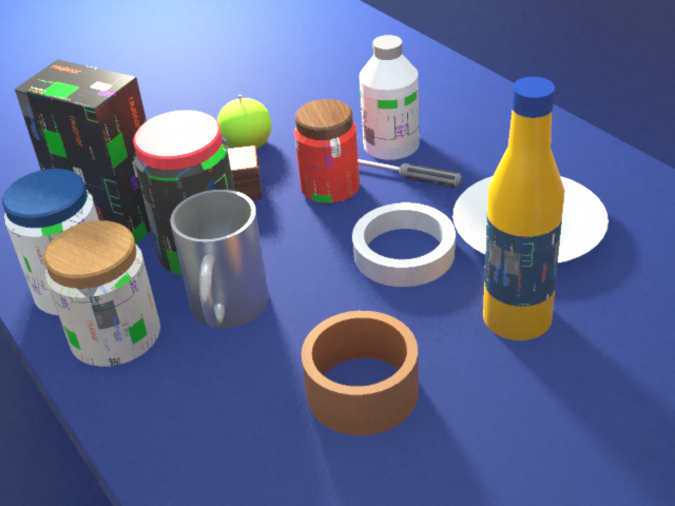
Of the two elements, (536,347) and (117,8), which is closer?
(536,347)

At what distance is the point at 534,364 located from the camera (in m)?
0.79

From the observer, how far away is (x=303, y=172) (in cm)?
96.8

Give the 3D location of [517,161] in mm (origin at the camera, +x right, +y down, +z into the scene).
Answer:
(136, -69, 718)

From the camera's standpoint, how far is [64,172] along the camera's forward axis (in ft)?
2.79

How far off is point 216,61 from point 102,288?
549 mm

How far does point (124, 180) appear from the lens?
2.993 feet

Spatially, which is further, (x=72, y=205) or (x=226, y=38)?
(x=226, y=38)

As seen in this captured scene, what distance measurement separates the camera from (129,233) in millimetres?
796

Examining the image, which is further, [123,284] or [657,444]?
[123,284]

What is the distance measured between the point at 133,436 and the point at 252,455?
0.332ft

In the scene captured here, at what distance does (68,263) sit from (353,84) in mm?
513

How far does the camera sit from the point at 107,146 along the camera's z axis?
87.6 centimetres

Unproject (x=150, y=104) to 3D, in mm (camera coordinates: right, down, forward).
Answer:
(-230, -182, 1168)

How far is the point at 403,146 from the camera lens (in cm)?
103.1

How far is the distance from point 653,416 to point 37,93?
1.992ft

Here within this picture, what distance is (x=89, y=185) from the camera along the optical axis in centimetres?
92.1
